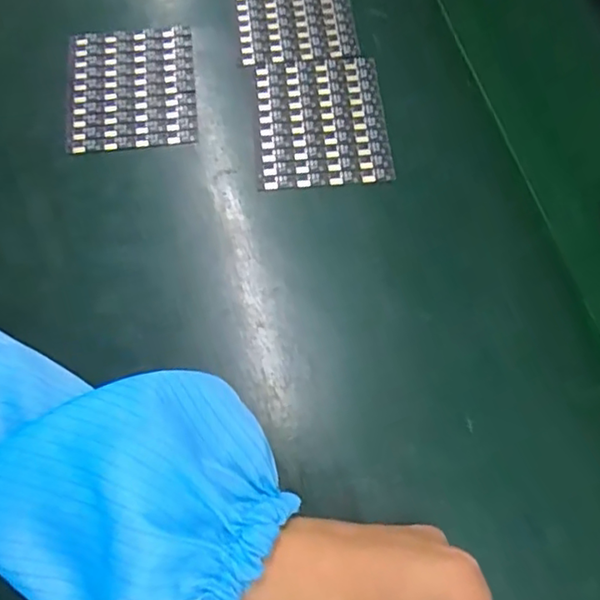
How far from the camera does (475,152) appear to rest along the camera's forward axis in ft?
1.225

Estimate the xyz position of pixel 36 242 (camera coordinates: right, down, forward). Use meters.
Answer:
(-0.158, -0.034, 0.352)

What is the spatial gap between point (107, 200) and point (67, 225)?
29mm

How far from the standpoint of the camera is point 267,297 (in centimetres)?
33.8

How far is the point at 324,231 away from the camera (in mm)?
353

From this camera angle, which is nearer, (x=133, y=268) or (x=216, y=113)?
(x=133, y=268)

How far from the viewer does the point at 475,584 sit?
22.3cm

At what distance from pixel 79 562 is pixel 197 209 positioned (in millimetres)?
211

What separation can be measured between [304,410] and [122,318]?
0.117 metres

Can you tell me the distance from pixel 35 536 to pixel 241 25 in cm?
35.4

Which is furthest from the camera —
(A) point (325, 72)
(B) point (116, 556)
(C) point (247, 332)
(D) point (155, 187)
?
(A) point (325, 72)

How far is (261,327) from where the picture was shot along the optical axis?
33.1cm

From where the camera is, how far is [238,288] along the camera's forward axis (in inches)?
13.42

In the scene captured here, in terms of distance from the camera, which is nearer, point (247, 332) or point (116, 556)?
point (116, 556)

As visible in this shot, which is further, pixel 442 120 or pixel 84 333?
pixel 442 120

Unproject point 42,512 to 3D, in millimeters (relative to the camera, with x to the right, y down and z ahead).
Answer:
(-94, 77, 212)

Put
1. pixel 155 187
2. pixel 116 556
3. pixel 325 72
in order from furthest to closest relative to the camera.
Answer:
pixel 325 72
pixel 155 187
pixel 116 556

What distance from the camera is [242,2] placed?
43.4 centimetres

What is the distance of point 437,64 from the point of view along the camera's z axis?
0.408 metres

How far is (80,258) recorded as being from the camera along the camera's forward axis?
35.1cm

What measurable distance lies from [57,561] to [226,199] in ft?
0.729

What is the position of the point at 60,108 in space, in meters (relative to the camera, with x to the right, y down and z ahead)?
(-0.158, -0.126, 0.389)

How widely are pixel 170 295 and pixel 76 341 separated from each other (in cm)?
5.8
